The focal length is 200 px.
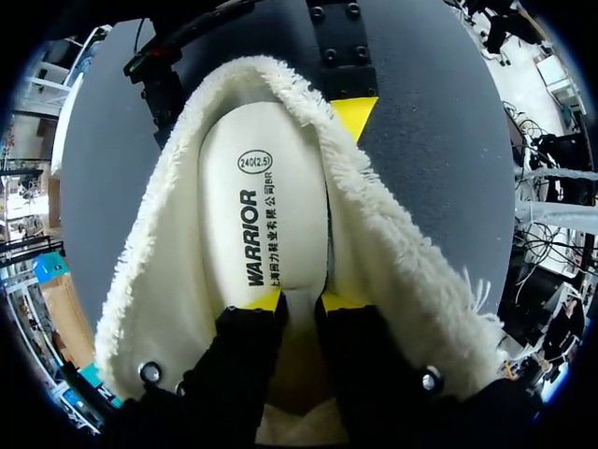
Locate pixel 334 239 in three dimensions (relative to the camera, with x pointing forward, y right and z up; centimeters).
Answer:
(8.4, 1.5, -0.9)

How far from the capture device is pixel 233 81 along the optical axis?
6.9 centimetres

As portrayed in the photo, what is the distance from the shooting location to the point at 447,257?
0.350 feet

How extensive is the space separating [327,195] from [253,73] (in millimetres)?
64

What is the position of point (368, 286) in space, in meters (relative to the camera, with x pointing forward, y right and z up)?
(0.070, 0.026, -0.026)

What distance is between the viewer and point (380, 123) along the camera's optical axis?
0.10 m

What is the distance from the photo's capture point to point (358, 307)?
7.3cm

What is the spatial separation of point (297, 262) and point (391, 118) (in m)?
0.10

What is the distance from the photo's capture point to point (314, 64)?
0.10 metres

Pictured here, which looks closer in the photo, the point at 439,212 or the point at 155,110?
the point at 155,110

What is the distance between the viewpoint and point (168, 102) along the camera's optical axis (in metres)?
0.08

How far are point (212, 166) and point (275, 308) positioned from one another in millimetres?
70

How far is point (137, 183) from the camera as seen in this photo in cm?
12.5

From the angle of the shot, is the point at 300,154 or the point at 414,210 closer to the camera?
the point at 300,154

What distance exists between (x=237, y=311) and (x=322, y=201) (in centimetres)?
5.9

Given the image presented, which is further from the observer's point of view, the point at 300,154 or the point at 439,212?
the point at 439,212

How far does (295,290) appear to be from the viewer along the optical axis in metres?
0.09

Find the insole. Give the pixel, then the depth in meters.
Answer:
(267, 207), 0.087 meters
